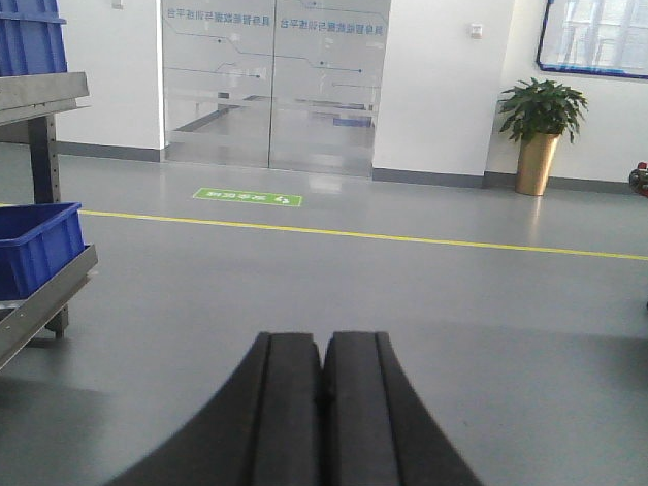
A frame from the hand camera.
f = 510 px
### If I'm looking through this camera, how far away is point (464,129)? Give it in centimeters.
410 cm

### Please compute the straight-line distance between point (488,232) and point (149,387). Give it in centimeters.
231 cm

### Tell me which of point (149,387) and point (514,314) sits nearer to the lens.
point (149,387)

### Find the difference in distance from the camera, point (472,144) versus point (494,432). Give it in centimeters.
265 cm

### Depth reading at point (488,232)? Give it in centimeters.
317 cm

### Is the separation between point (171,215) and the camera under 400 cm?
yes

